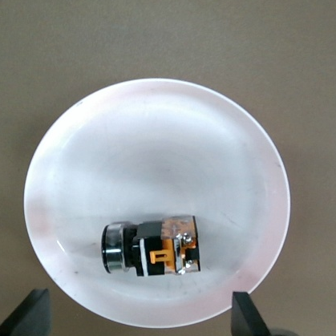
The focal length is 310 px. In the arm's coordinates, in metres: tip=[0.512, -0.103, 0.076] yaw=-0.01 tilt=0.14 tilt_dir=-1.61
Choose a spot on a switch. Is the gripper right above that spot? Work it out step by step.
Switch: at (152, 249)
Spot straight below the gripper: (147, 259)
Gap right in the picture ~ 0.003 m
Gap up in the picture ~ 0.007 m
Picture right, in the arm's axes = (cos(yaw), sin(yaw)) = (cos(-0.01), sin(-0.01)) = (1.000, -0.010)
Picture up, in the arm's axes = (-sin(yaw), cos(yaw)) = (0.010, 1.000)
Move = gap right * picture right + gap up * picture up = 0.003 * (1.000, -0.010) + 0.007 * (0.010, 1.000) = (0.003, 0.007) m
Target = tip + move = (0.512, -0.103) + (0.003, 0.007) = (0.515, -0.096) m
Distance to move = sqrt(0.003**2 + 0.007**2) = 0.008 m
Lined up (within 0.02 m)? 0.008 < 0.02, so yes
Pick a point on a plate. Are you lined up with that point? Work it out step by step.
Plate: at (155, 145)
Spot straight below the gripper: (147, 259)
Gap right in the picture ~ 0.005 m
Gap up in the picture ~ 0.071 m
Picture right, in the arm's axes = (cos(yaw), sin(yaw)) = (cos(-0.01), sin(-0.01)) = (1.000, -0.010)
Picture up, in the arm's axes = (-sin(yaw), cos(yaw)) = (0.010, 1.000)
Move = gap right * picture right + gap up * picture up = 0.005 * (1.000, -0.010) + 0.071 * (0.010, 1.000) = (0.006, 0.071) m
Target = tip + move = (0.512, -0.103) + (0.006, 0.071) = (0.518, -0.032) m
Distance to move = sqrt(0.006**2 + 0.071**2) = 0.071 m
Lined up (within 0.02 m)? 0.071 >= 0.02, so no
